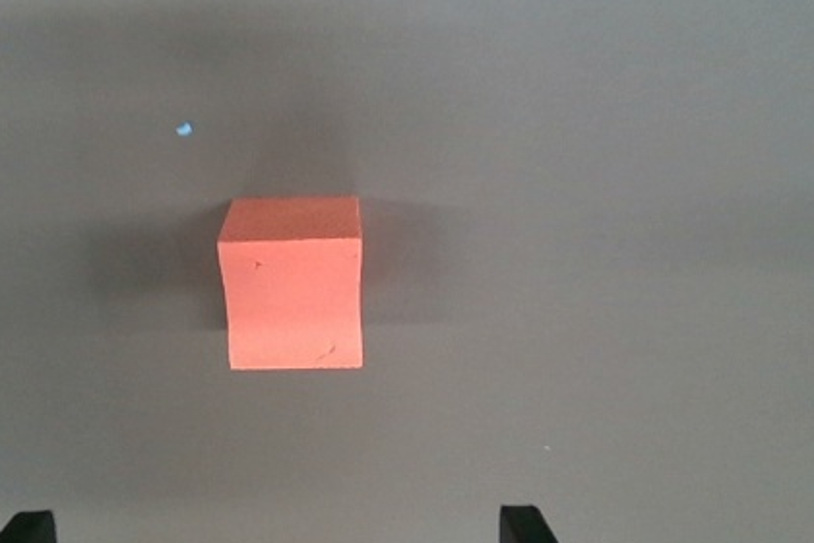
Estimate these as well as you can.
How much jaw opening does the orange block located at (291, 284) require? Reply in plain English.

The orange block located at (291, 284) is roughly 6.2 centimeters across.

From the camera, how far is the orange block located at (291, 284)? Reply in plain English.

The camera sees the orange block located at (291, 284) at a depth of 33.1 centimeters.

